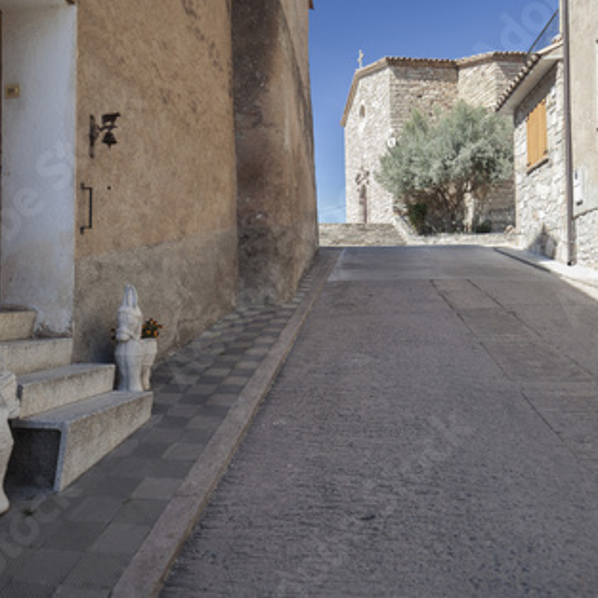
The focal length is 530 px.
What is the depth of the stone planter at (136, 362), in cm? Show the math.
Edge pixels: (136, 339), (136, 391)
True size ~ 38.9 cm
Size in the image = 391 - 339 = 52 px
Depth = focal length * true size / size in the image = 530 * 38.9 / 52 = 396.5 cm
